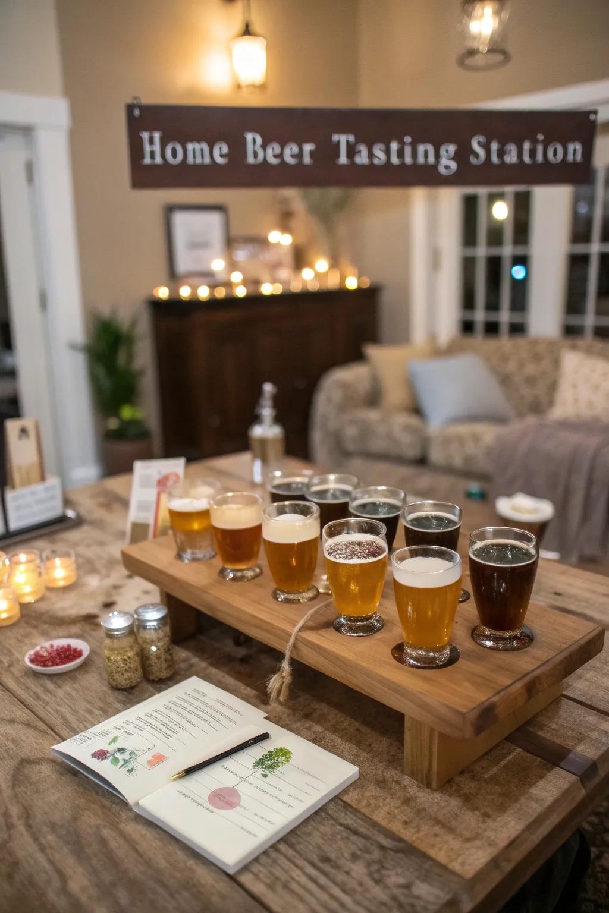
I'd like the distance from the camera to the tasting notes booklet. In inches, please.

40.1 in

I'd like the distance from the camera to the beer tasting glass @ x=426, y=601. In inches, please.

40.3 in

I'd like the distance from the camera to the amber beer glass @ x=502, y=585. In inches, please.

41.8 in

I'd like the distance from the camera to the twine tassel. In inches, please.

43.5 in

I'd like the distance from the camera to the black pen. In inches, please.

41.5 in

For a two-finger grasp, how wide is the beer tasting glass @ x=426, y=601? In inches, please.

2.3 in

